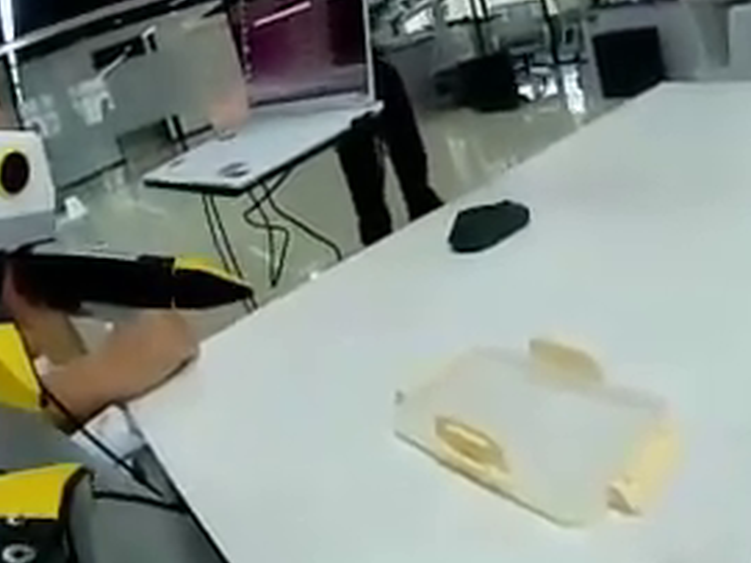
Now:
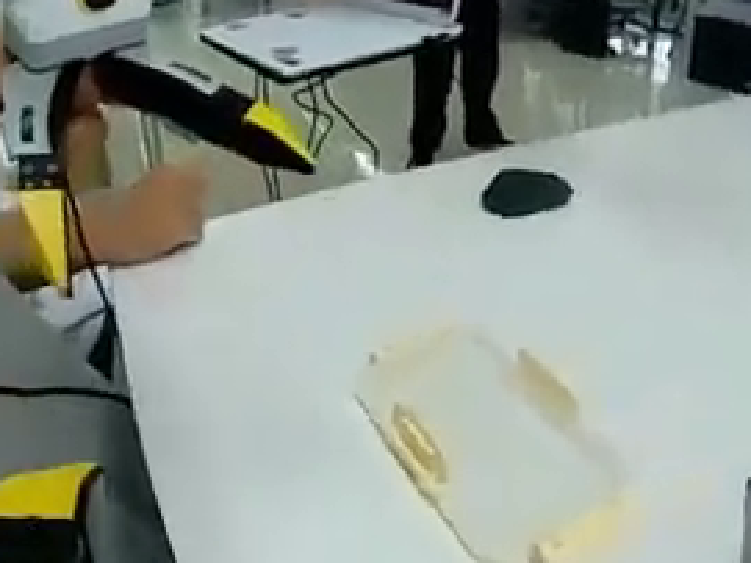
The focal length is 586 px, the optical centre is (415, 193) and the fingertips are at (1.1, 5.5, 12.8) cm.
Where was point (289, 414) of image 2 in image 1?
[338, 467]
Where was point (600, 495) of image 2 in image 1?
[647, 427]
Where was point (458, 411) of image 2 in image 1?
[494, 407]
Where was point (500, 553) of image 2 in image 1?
[581, 513]
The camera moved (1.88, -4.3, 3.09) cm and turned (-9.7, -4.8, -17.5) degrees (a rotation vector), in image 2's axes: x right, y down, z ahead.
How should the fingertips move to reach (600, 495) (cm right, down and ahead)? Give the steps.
In image 1: (647, 427)
Lens distortion: noticeable, but triangulation still works here
With the camera's turn undone = (647, 427) rotated by (9.7, 4.8, 17.5) degrees = (624, 388)
Parallax in y = 388 - 495 = -107 px
Pixels from centre = 388 - 193 = 195 px
Depth = (focal length * move down - pixels from centre * move ahead) / parallax = (586 * (-4.3) - 195 * 3.09) / (-107) = (-2519.8 - 602.55) / (-107) = -3122.35 / (-107) = 29.2 cm
Right of the camera: about 10.6 cm
Down from the camera: about 17.3 cm
From the fingertips = (right, down, depth) - fingertips = (10.6, 17.3, 29.2) - (1.1, 5.5, 12.8) = (9.5, 11.8, 16.4) cm
If I closed now, would that point be between the fingertips? no
